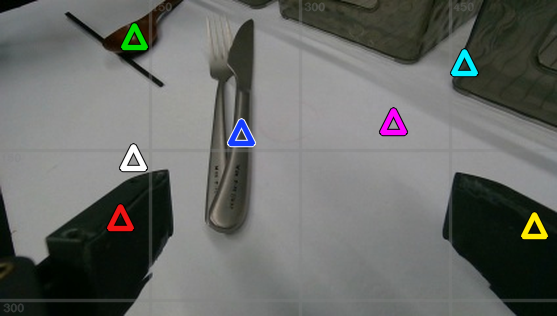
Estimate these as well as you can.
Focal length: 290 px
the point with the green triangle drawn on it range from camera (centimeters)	27
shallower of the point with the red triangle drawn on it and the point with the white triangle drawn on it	point with the red triangle drawn on it
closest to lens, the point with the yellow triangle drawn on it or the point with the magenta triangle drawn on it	point with the yellow triangle drawn on it
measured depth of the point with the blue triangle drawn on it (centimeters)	18
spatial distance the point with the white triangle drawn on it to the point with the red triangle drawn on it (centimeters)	14
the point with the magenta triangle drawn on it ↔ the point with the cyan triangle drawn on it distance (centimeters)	6
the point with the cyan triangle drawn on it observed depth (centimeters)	18
